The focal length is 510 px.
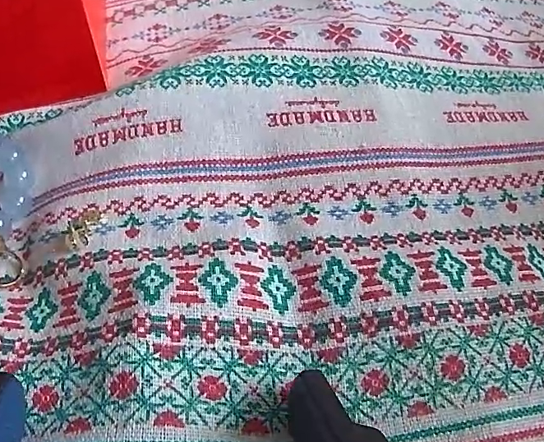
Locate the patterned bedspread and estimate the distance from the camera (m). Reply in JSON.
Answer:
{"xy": [339, 207], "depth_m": 0.166}

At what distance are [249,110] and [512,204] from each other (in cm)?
10.3

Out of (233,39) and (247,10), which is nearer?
(233,39)

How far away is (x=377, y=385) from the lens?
0.411ft

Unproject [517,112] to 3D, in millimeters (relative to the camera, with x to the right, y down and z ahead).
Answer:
(107, -47, 196)

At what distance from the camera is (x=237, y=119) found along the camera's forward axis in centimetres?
18.2

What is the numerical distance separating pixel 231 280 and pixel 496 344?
3.15 inches

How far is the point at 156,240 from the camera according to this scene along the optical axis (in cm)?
15.4

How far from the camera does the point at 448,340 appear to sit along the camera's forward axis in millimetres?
133

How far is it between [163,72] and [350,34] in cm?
8.4

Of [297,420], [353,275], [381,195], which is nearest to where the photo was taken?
[297,420]

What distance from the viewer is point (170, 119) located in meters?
0.180

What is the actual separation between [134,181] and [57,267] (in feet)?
0.130

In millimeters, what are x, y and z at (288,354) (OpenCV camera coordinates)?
(5, 35, 129)

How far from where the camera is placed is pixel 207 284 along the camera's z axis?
139 mm

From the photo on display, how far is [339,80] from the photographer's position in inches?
7.77

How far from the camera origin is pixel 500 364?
12.9cm

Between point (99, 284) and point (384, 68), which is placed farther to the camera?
point (384, 68)
